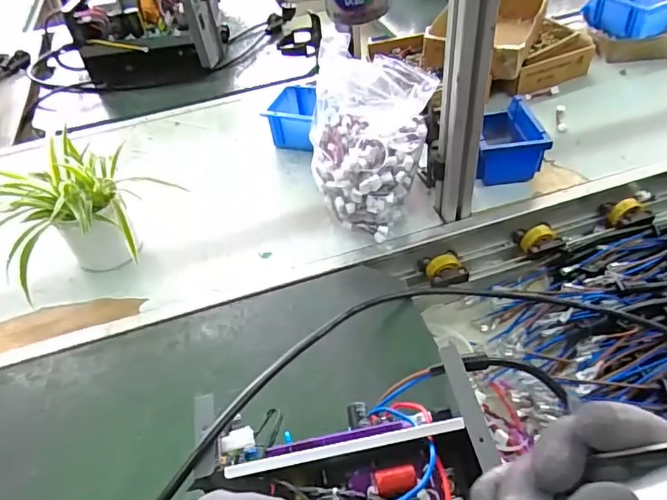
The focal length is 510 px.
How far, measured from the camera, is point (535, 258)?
70.8 centimetres

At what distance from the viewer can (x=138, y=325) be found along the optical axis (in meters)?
0.631

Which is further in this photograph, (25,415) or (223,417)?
(25,415)

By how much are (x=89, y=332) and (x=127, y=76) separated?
2.278 ft

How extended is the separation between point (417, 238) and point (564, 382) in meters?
0.256

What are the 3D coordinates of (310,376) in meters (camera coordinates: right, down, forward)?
(-0.025, 0.137, 0.548)

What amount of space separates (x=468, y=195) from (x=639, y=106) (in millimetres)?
473

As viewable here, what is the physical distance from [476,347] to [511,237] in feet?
0.586

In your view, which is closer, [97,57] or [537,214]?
[537,214]

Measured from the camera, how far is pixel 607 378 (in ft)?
1.960

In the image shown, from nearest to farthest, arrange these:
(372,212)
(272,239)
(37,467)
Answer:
(37,467) → (372,212) → (272,239)

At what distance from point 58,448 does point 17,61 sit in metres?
1.060

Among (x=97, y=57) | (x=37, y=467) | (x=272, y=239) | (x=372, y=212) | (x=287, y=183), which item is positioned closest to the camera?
(x=37, y=467)

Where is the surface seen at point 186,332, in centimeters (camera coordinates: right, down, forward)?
(-17.9, 10.1, 61.6)

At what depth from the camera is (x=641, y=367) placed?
58.8 centimetres

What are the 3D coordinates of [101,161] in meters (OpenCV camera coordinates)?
(-0.325, -0.124, 0.707)

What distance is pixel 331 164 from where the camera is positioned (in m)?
0.673

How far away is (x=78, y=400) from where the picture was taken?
1.866 feet

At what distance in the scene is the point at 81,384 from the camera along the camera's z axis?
1.912ft

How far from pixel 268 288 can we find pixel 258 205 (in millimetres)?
184

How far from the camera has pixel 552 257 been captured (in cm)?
70.1

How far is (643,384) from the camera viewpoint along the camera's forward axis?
22.35 inches

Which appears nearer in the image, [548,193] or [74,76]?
[548,193]
